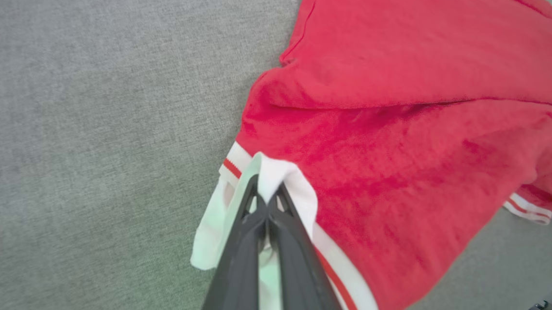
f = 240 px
the spot at pixel column 133, row 108 vs the spot at pixel column 412, row 50 closest ... spot at pixel column 133, row 108
direct distance the spot at pixel column 341, row 35–the spot at pixel column 231, row 128 (meters) ... 0.10
depth offset the spot at pixel column 341, row 35 relative to the spot at pixel column 67, row 163 (meters) ... 0.04
dist the spot at pixel column 312, row 38 to the spot at pixel column 126, row 184 (meters) ... 0.15
the spot at pixel column 231, row 128 z distance from camera (meters) ... 0.14
